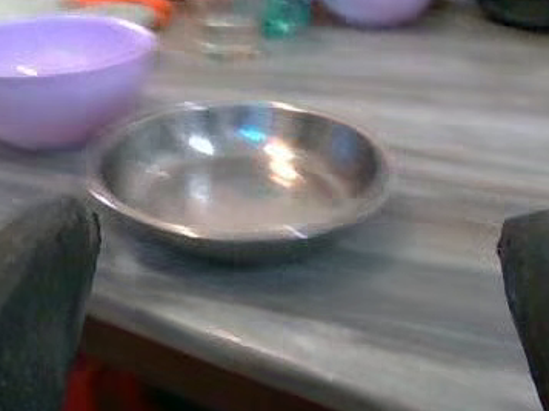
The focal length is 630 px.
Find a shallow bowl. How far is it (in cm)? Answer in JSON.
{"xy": [239, 173], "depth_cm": 36.6}
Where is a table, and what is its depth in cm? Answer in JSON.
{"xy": [446, 245], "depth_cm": 30.9}
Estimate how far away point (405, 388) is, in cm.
22.9
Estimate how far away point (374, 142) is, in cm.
34.1
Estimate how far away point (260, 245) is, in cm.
27.5
